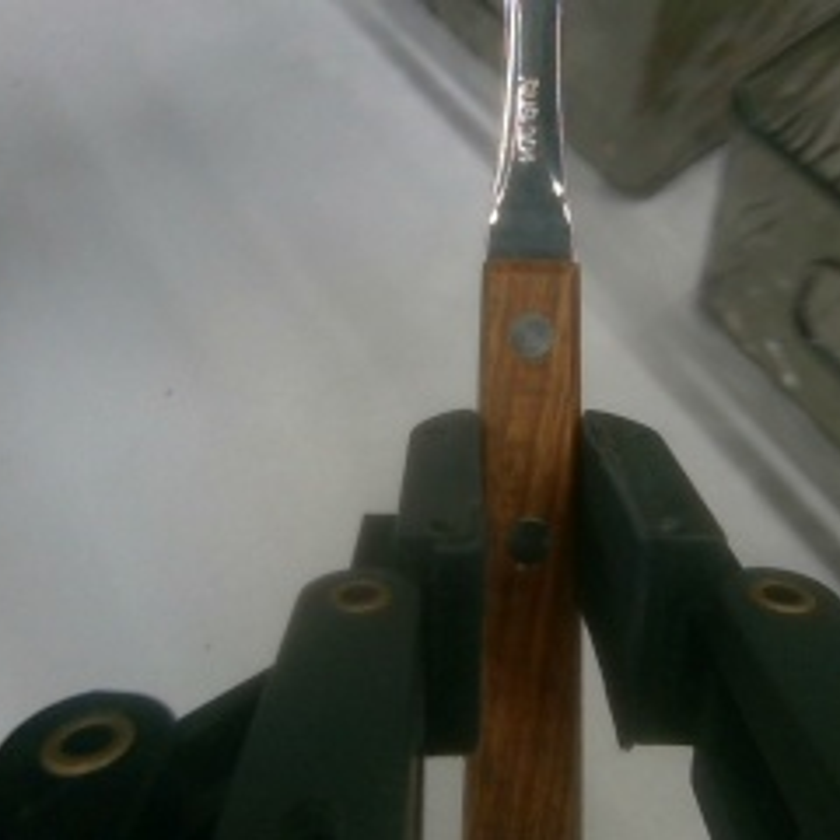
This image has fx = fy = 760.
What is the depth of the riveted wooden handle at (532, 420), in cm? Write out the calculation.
Actual span ≈ 1.1 cm
Endpoints: (484, 420), (579, 420)
Apparent span = 579 - 484 = 95 px
Depth = focal length · actual span / apparent span = 760 · 1.1 / 95 = 8.8 cm
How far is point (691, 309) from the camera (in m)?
0.220
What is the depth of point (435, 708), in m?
0.071
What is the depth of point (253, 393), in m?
0.231
